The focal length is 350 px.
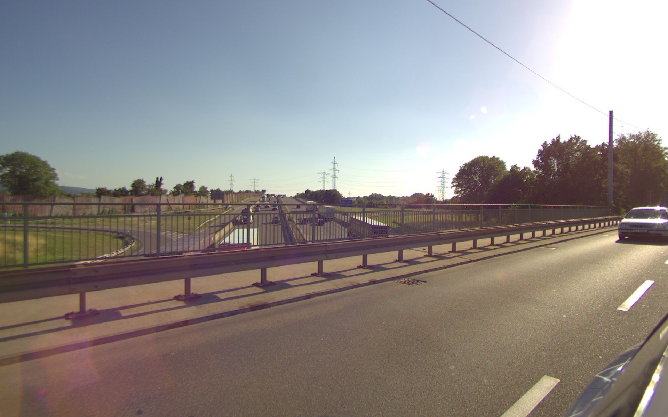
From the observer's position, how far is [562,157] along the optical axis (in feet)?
152

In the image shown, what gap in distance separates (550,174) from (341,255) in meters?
49.7

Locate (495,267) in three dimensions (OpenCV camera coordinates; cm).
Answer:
(403, 147, 841)

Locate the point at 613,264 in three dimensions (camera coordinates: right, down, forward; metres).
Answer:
(6.98, 1.42, 8.49)

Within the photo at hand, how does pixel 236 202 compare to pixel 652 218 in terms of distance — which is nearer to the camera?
pixel 236 202

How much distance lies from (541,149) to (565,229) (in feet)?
118

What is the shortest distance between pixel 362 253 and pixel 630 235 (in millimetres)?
16257

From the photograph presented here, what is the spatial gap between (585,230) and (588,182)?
3030cm

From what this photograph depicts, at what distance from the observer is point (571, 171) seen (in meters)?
46.7

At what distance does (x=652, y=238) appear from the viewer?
14.6m

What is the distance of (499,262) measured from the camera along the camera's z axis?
9110 mm

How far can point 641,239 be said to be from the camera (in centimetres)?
1431

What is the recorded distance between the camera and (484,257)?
974 centimetres

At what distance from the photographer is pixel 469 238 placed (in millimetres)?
10377

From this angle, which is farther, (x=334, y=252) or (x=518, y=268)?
(x=518, y=268)

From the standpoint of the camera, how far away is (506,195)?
76343 millimetres

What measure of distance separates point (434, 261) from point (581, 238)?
416 inches

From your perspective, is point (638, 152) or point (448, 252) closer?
point (448, 252)

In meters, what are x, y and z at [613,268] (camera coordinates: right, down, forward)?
(6.63, 1.44, 8.06)

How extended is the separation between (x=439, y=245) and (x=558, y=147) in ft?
153

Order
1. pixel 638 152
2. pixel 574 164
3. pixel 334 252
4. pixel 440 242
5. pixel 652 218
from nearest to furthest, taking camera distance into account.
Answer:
pixel 334 252, pixel 440 242, pixel 652 218, pixel 574 164, pixel 638 152

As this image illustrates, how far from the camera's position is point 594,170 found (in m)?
45.4

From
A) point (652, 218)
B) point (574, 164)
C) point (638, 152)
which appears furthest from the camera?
point (638, 152)
